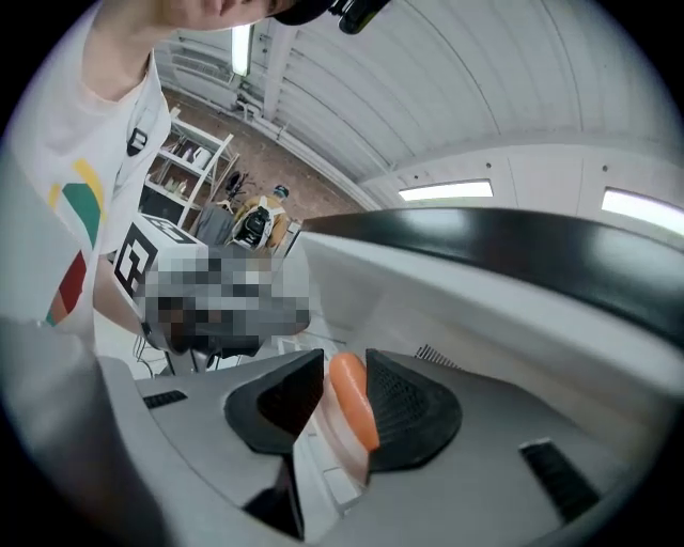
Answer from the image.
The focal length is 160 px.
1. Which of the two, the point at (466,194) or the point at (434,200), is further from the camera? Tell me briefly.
The point at (434,200) is the farther one.
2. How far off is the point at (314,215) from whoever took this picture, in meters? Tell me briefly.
The camera is 2.86 meters from the point at (314,215).
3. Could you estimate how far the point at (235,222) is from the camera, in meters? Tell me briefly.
1.66 meters from the camera.
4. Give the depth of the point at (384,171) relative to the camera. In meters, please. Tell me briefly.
About 2.03 meters.
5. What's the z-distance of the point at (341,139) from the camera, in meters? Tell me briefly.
Maybe 2.04 meters.
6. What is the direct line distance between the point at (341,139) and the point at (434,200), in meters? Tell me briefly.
Estimated: 1.73 meters.
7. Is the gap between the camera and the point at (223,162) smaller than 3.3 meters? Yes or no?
Yes.
